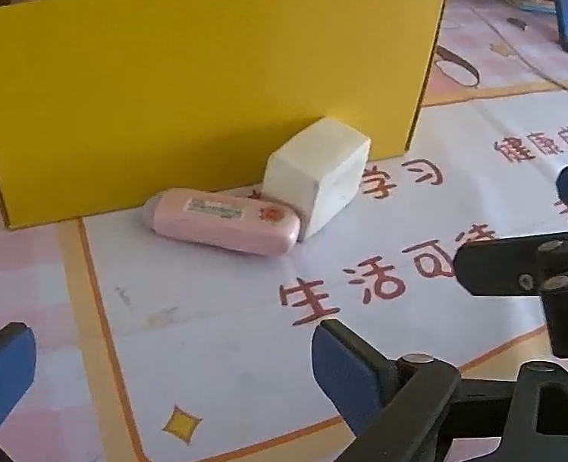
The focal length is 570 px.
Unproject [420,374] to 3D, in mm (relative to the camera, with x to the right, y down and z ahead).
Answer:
(25, 26, 99)

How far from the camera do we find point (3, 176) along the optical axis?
0.779 ft

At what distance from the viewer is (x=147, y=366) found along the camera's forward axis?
220 mm

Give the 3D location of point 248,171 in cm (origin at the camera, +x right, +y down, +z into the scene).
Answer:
(-1.9, -3.1, 30.0)

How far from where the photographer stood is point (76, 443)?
0.625 ft

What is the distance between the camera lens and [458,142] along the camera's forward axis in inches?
14.60

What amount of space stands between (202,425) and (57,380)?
0.061 meters

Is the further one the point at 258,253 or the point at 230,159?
the point at 230,159

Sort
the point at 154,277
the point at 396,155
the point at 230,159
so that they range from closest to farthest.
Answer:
the point at 154,277, the point at 230,159, the point at 396,155

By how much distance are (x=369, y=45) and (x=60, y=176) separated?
167 mm

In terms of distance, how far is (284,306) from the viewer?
0.253 m

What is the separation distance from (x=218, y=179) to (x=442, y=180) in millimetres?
138

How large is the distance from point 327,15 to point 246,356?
0.157 metres

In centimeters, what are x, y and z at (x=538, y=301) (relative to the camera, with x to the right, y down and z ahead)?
(13.5, 3.8, 27.4)

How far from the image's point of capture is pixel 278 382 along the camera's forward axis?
224mm

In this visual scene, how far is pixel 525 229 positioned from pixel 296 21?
0.589 feet

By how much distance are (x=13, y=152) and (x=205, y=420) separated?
0.144 metres

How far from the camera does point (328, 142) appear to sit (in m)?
0.280

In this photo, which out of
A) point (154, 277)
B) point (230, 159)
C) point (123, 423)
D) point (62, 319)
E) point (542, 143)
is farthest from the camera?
point (542, 143)

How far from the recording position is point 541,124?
41.0 cm

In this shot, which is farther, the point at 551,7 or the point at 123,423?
the point at 551,7

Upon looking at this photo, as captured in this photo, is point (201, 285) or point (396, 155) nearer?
point (201, 285)

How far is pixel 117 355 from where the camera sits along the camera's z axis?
0.222m
